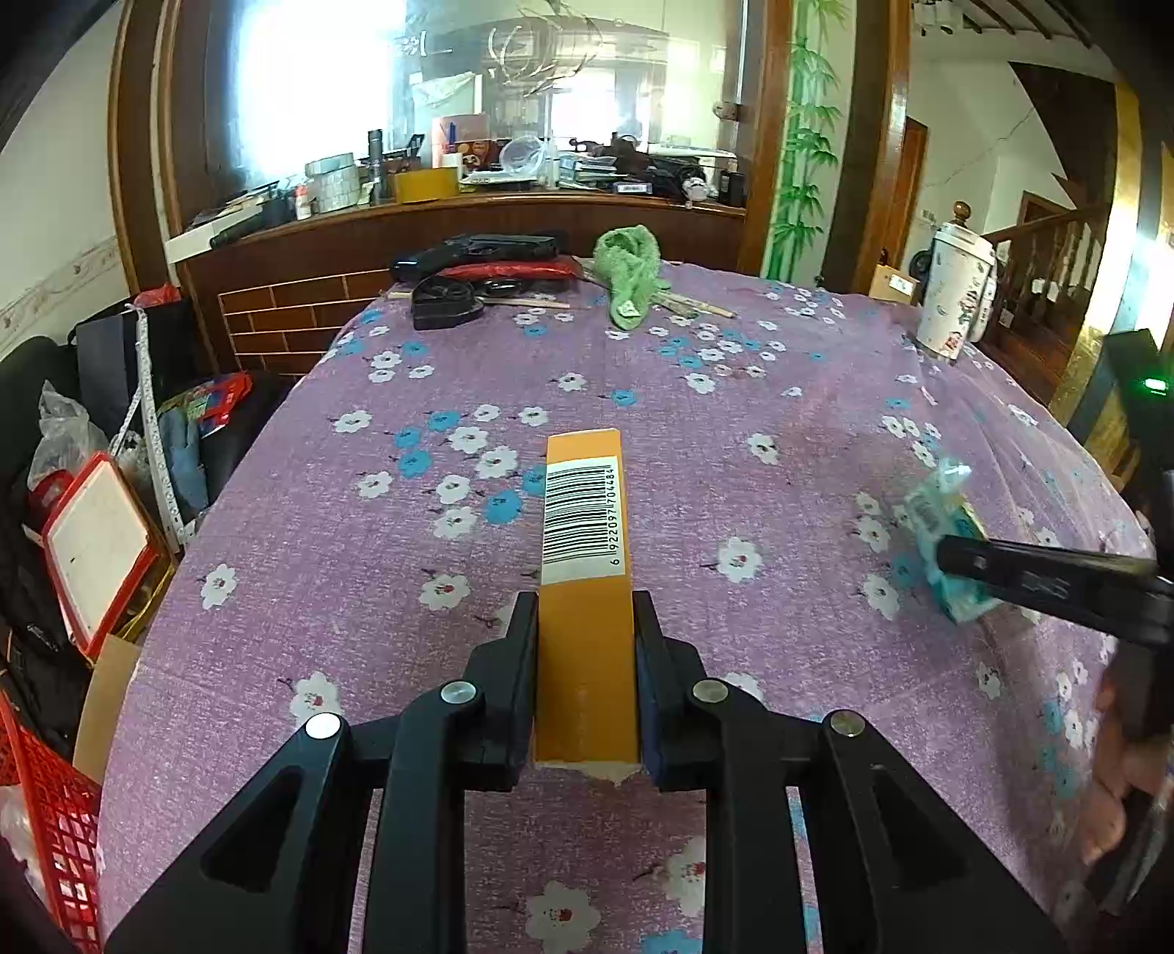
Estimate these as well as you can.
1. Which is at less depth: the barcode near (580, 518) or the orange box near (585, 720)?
The orange box.
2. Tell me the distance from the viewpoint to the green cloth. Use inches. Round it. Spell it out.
Seventeen inches.
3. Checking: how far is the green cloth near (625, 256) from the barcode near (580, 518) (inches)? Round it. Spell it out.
Sixteen inches.
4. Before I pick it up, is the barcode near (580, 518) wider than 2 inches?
No.
